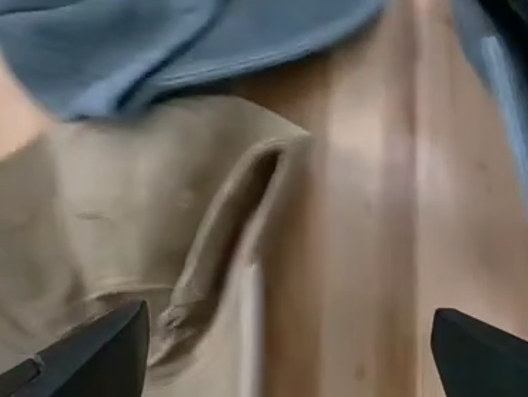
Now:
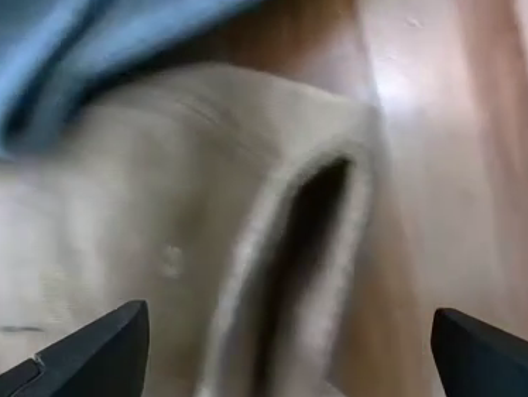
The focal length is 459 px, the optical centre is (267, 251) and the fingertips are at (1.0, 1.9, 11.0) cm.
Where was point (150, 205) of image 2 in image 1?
[181, 164]
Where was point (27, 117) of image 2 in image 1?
[126, 102]
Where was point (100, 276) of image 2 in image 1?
[144, 197]
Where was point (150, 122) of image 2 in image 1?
[192, 119]
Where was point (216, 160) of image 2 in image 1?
[223, 145]
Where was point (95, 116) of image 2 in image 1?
[162, 110]
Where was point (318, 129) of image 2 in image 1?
[274, 136]
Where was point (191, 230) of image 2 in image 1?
[200, 183]
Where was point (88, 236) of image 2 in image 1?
[143, 175]
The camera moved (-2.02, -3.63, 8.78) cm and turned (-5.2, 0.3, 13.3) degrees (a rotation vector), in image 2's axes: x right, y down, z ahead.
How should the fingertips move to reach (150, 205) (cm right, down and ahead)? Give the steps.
In image 1: (181, 164)
Lens distortion: small
Corrected for the turn = (181, 164) rotated by (5.2, -0.3, -13.3) degrees = (154, 143)
Parallax in y = 143 - 205 = -62 px
Pixels from centre = 143 - 251 = -108 px
Depth = (focal length * move down - pixels from centre * move ahead) / parallax = (459 * (-3.63) - (-108) * 8.78) / (-62) = (-1666.17 - (-948.24)) / (-62) = -717.93 / (-62) = 11.6 cm
Right of the camera = (x - centre x) * depth / focal length = (150 - 267) * 11.6 / 459 = -3.0 cm
Down from the camera = (y - centre y) * depth / focal length = (205 - 251) * 11.6 / 459 = -1.2 cm
From the fingertips = (right, down, depth) - fingertips = (-3.0, -1.2, 11.6) - (1.0, 1.9, 11.0) = (-4.0, -3.1, 0.6) cm
Would the fingertips close on that exact spot? no
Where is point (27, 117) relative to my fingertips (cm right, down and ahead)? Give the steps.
In image 1: (126, 102)
Lens distortion: small
Corrected for the turn = (126, 102) rotated by (5.2, -0.3, -13.3) degrees = (83, 93)
Parallax in x = 83 - 27 = 56 px
Pixels from centre = 83 - 267 = -184 px
Depth = (focal length * move right - pixels from centre * move ahead) / parallax = (459 * (-2.02) - (-184) * 8.78) / 56 = (-927.18 - (-1615.52)) / 56 = 688.34 / 56 = 12.3 cm
Right of the camera = (x - centre x) * depth / focal length = (27 - 267) * 12.3 / 459 = -6.4 cm
Down from the camera = (y - centre y) * depth / focal length = (117 - 251) * 12.3 / 459 = -3.6 cm
From the fingertips = (right, down, depth) - fingertips = (-6.4, -3.6, 12.3) - (1.0, 1.9, 11.0) = (-7.4, -5.5, 1.3) cm
Would the fingertips close on that exact spot? no
